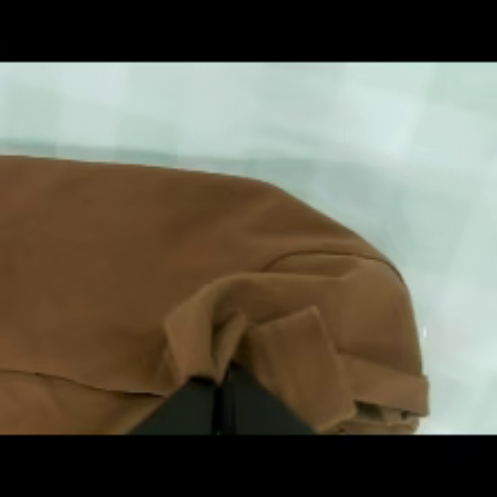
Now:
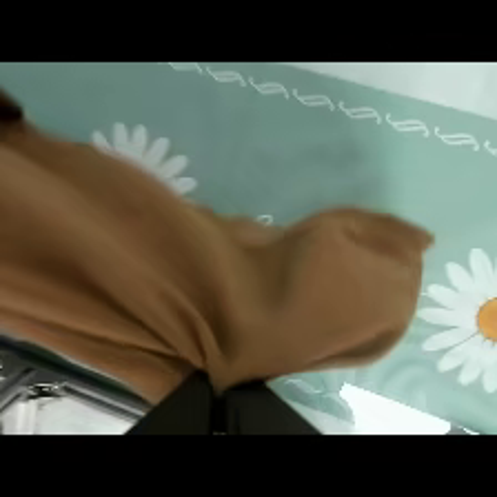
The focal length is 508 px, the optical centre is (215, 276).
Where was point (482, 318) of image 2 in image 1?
out of view
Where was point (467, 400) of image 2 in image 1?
out of view
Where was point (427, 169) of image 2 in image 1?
out of view
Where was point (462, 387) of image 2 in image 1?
out of view
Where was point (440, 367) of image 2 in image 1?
out of view
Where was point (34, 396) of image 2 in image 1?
out of view
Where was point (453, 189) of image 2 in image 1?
out of view
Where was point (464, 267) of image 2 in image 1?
out of view
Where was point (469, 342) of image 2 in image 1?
out of view
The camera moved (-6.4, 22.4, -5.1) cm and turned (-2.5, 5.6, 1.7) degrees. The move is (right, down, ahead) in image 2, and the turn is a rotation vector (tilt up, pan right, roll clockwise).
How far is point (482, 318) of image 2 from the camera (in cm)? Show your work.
In image 1: out of view, so can't triangulate
Depth ≈ 41.6 cm
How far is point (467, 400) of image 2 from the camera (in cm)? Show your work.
In image 1: out of view, so can't triangulate
Depth ≈ 44.2 cm
